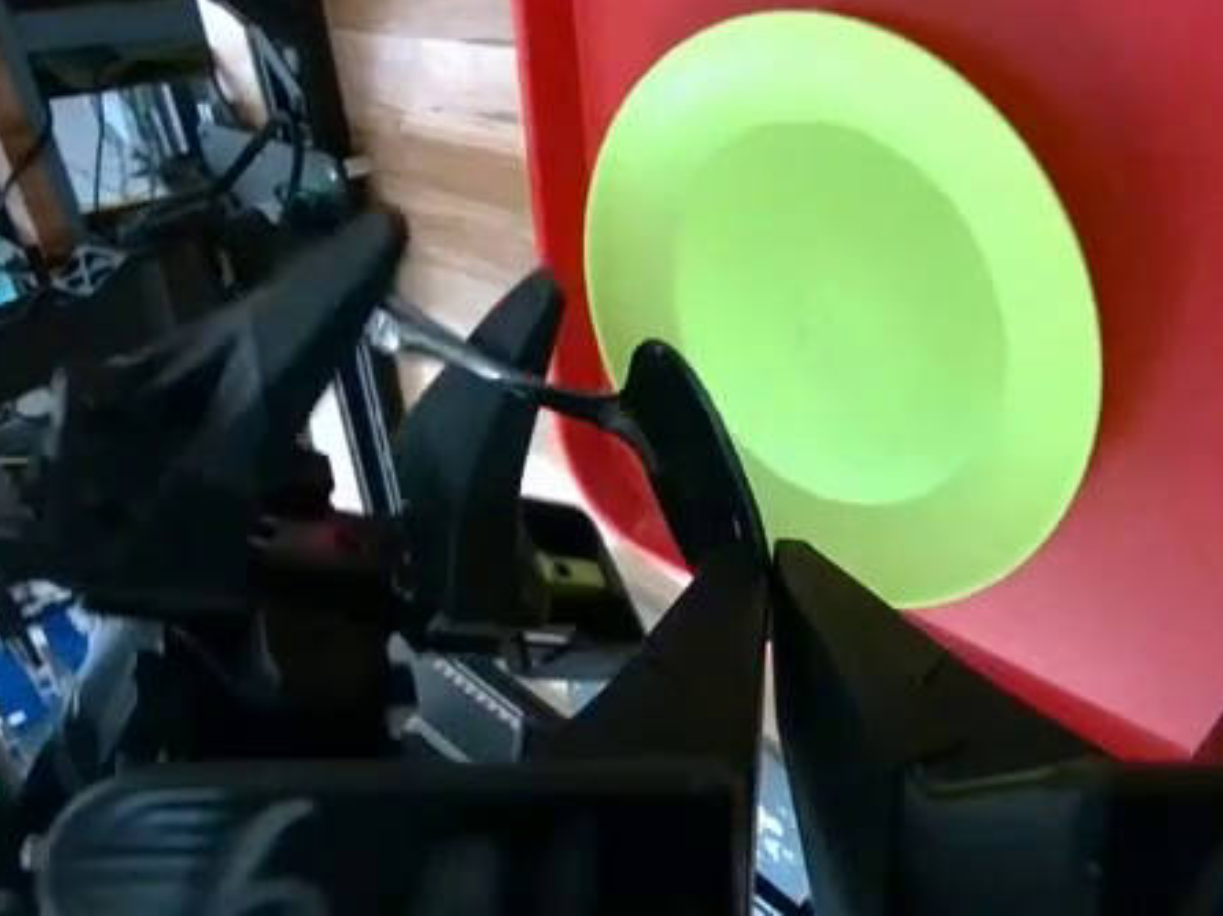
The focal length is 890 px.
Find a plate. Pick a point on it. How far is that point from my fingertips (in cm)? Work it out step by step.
Where the fingertips would meet: pixel (774, 586), depth ~ 11.0 cm
Plate: pixel (834, 245), depth ~ 35.6 cm
Forward = object depth - fingertip depth = 35.6 - 11.0 = 24.6 cm
Right of the fingertips ~ 4.7 cm
Down from the fingertips ~ -9.3 cm
Total distance = sqrt(forward**2 + right**2 + down**2) = sqrt(24.6**2 + 4.7**2 + (-9.3)**2) = 26.7 cm
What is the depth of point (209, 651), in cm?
18.7
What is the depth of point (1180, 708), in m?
0.34
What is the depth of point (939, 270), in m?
0.33
